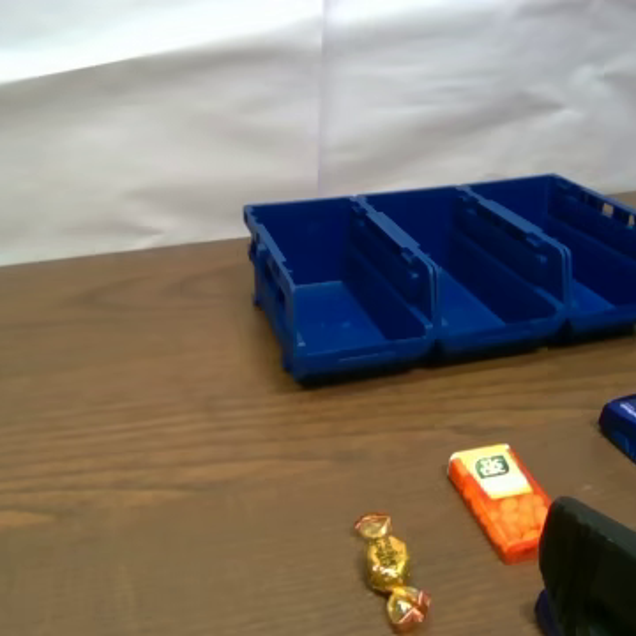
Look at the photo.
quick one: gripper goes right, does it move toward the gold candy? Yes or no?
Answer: Yes.
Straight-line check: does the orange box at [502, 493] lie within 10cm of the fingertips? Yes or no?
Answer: No.
